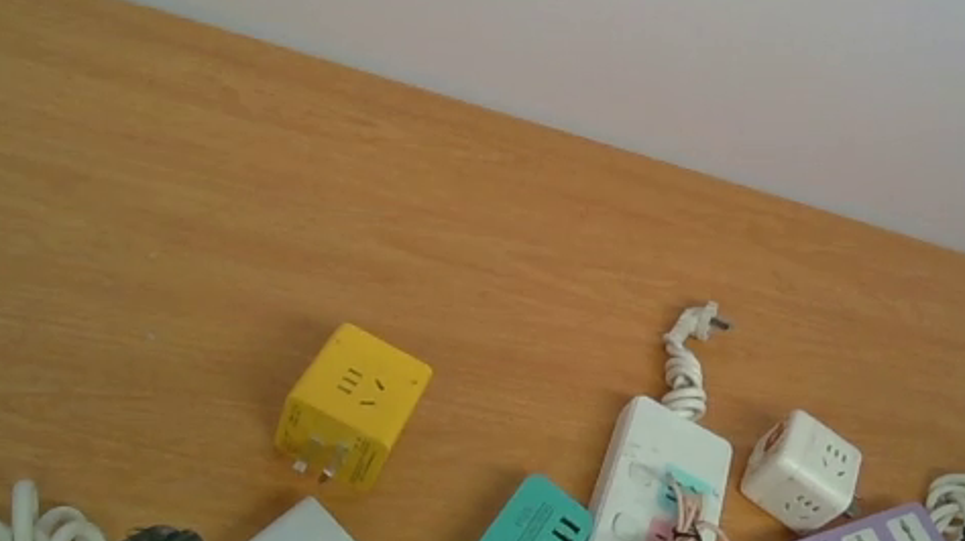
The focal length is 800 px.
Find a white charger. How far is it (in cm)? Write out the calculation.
Location: (805, 470)
Opposite edges: (760, 442), (849, 507)
Size in pixels = √((849 - 760)² + (507 - 442)²) = 110 px
Actual size ≈ 7.2 cm
Depth = focal length · actual size / size in pixels = 800 · 7.2 / 110 = 52.4 cm
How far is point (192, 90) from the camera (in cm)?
59.0
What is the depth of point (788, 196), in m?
0.85
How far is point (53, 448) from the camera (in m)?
0.40
